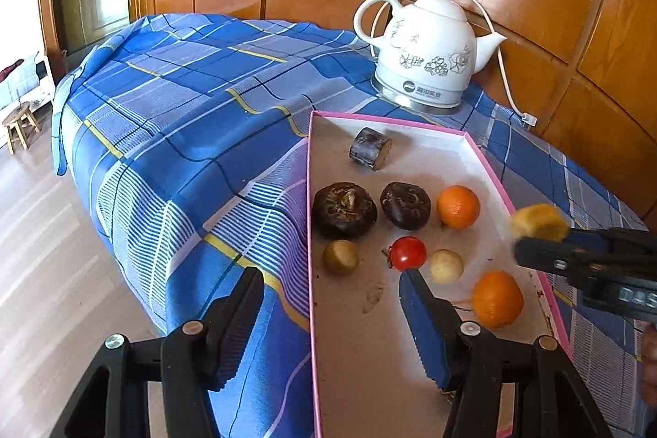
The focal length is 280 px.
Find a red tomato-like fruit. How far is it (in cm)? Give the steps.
Position in the image: (408, 251)
Edge pixels: (387, 256), (426, 249)
Apparent size = sqrt((426 - 387)^2 + (256 - 249)^2) = 40 px
Actual size: about 2.7 cm
Distance from the camera = focal length * actual size / apparent size = 280 * 2.7 / 40 = 18.9 cm
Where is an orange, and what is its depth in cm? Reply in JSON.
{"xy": [497, 301], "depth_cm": 15.2}
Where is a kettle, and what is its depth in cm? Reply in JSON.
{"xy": [431, 51], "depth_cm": 32.3}
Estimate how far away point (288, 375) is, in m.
0.137
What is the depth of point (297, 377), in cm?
13.9
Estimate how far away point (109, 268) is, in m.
0.639
